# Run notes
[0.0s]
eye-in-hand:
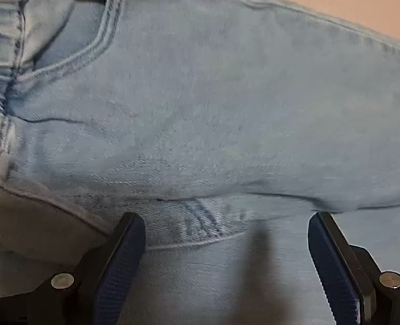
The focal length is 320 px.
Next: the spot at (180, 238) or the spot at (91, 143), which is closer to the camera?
The spot at (91, 143).
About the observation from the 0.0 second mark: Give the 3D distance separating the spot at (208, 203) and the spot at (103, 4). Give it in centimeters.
11 cm.
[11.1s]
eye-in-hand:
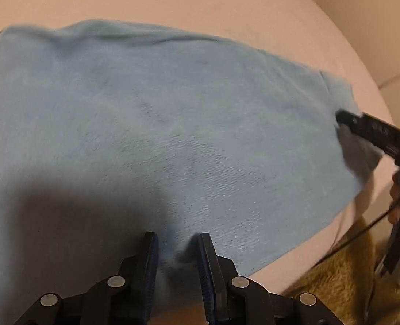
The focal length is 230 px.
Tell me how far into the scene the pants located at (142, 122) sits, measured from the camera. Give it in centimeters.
13 cm.
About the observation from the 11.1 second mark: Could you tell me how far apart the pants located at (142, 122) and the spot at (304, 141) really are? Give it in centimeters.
15 cm.
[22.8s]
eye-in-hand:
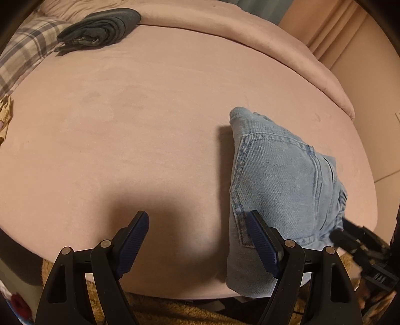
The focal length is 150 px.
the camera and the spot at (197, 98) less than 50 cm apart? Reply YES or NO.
YES.
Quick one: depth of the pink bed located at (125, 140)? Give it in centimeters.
17 cm.
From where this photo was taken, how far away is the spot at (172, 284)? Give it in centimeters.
12 cm.
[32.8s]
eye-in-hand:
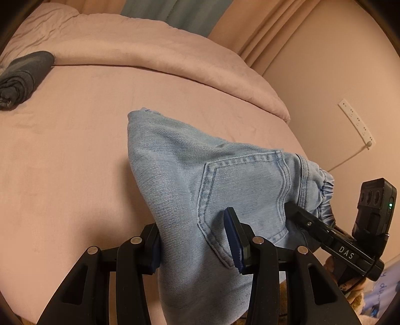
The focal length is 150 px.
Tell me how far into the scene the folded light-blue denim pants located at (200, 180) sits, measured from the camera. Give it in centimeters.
12 cm.
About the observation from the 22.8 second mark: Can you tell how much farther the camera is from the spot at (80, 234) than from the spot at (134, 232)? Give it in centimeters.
3 cm.
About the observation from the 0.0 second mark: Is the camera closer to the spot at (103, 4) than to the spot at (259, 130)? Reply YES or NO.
YES.
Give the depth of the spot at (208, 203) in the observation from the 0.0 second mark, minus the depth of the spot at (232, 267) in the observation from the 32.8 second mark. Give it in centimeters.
6 cm.
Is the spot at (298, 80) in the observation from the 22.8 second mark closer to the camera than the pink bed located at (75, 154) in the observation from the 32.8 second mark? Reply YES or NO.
NO.
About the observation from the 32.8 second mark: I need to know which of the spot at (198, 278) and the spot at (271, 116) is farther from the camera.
The spot at (271, 116).
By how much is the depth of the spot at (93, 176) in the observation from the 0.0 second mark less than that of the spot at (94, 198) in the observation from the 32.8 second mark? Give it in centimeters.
5 cm.
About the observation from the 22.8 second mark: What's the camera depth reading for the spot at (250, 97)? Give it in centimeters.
27 cm.
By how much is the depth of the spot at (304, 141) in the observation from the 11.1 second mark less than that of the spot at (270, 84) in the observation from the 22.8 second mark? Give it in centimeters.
12 cm.
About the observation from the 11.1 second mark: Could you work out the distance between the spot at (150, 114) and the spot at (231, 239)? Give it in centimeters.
9 cm.
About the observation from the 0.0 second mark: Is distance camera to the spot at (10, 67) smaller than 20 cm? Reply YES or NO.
YES.
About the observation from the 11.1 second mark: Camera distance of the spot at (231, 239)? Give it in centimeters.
13 cm.
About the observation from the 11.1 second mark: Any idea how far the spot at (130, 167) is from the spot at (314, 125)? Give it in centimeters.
20 cm.
